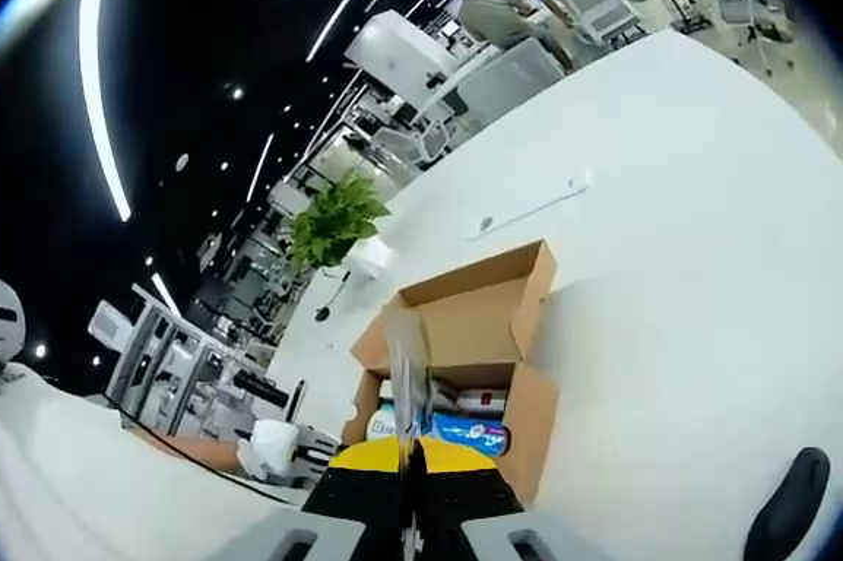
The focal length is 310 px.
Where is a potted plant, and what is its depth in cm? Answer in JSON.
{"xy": [339, 221], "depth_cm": 87.6}
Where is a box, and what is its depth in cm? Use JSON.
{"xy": [471, 330], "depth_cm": 37.5}
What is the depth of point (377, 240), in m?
0.990
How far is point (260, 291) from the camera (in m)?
5.395
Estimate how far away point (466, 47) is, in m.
3.933
